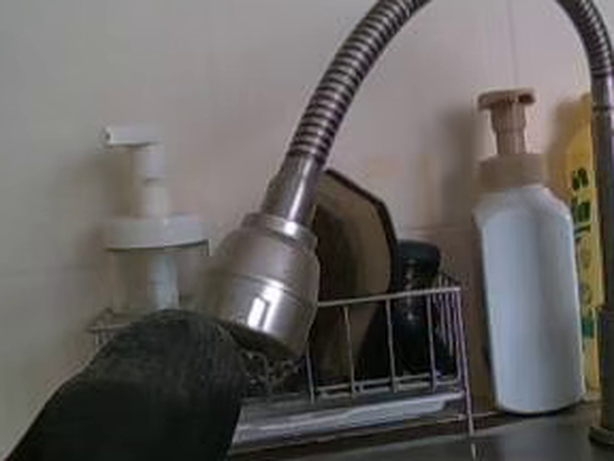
Compute the depth of the spot at pixel [20, 378] in camera coordinates. Report lengths in inches.
21
How far back from the lens is the spot at pixel [33, 201], in inches?
21
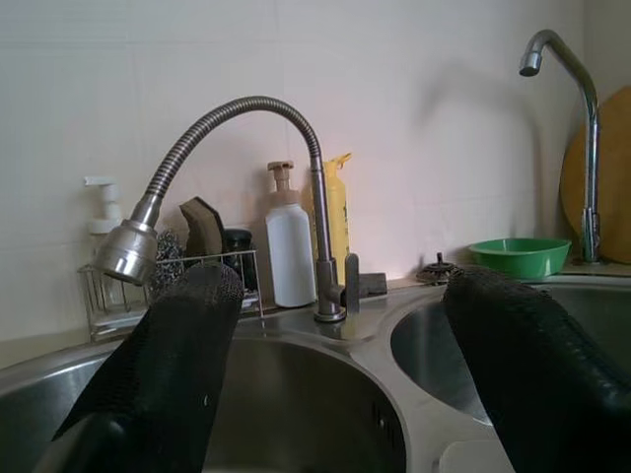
Compute the depth of the spot at pixel [440, 267] in camera coordinates. Report lengths in inches.
25
How far back from the lens is the spot at pixel [273, 336], in inches?
18
